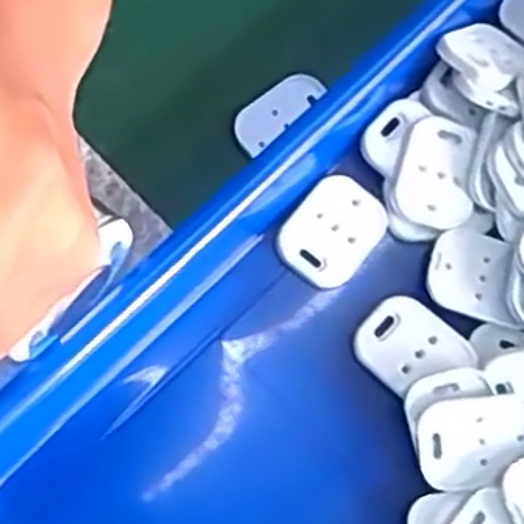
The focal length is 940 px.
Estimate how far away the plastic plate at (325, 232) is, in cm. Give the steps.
Edge pixels: (365, 188), (296, 274)
Physical size ≈ 4.0 cm
Apparent size = √((365 − 296)² + (274 − 188)²) = 110 px
Distance from the camera = focal length × physical size ÷ apparent size = 940 × 4.0 ÷ 110 = 34.2 cm
